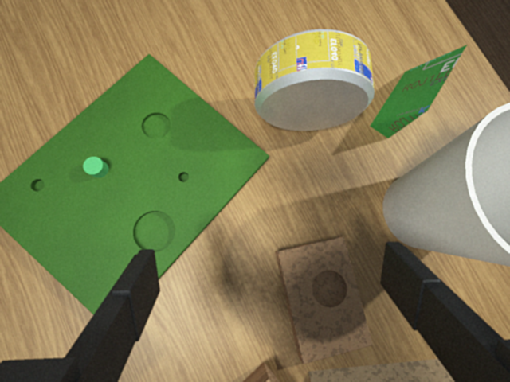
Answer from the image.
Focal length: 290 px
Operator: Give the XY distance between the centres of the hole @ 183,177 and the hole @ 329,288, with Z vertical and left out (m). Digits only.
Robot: 0.140
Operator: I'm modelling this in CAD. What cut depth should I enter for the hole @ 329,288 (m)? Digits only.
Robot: 0.008
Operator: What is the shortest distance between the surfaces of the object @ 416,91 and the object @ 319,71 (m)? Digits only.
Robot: 0.033
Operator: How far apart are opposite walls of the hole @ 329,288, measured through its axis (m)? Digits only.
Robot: 0.027
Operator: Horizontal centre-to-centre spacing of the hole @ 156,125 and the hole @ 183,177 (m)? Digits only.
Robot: 0.049
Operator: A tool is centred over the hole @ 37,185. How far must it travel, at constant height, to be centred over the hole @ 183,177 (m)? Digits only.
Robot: 0.107
